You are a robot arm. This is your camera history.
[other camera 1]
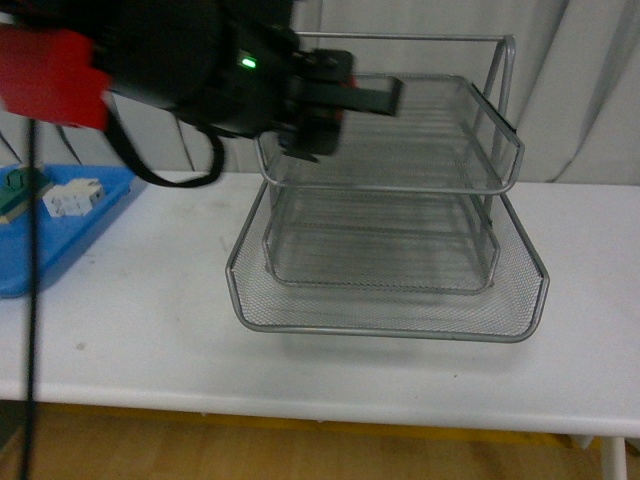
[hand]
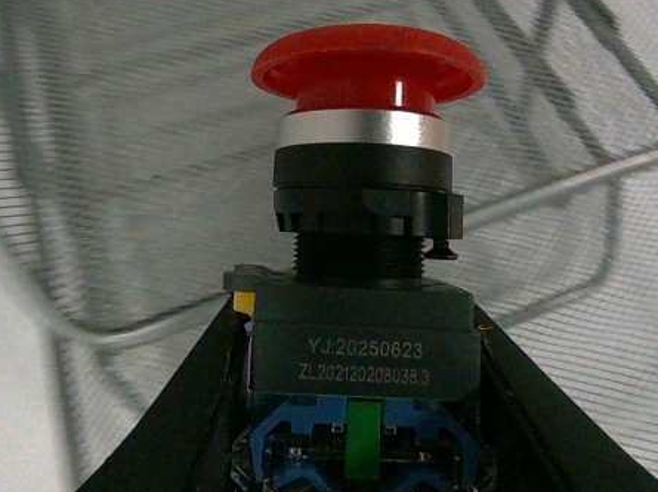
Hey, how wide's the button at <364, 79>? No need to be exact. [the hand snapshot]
0.01 metres
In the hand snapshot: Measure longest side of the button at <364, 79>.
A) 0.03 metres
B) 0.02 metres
A) 0.03 metres
